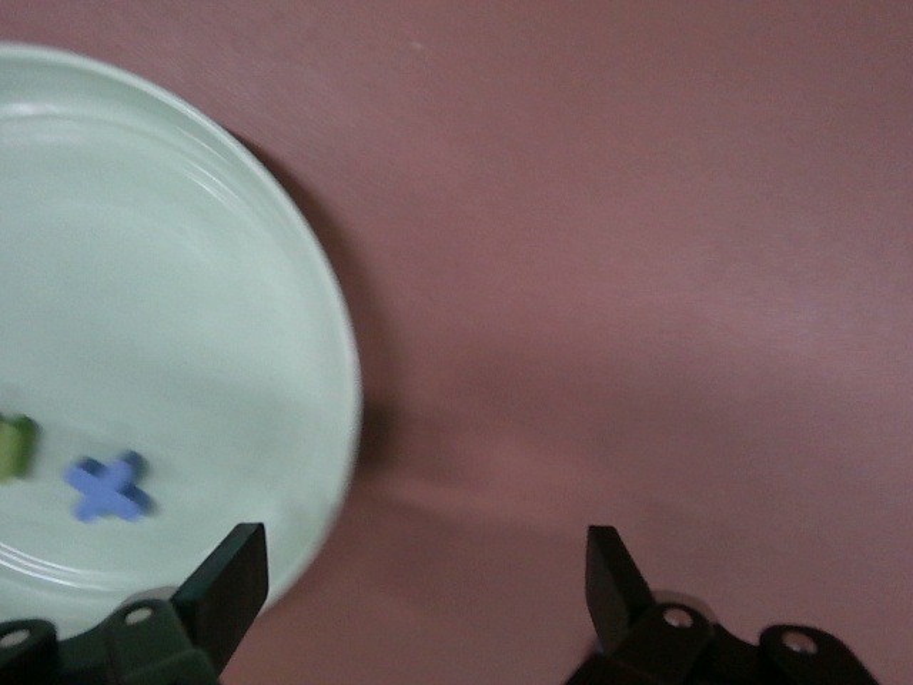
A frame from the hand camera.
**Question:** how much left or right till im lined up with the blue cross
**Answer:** 0.115 metres left

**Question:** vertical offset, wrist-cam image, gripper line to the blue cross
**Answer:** 0.009 metres up

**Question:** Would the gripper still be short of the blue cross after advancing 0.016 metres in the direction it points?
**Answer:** Yes

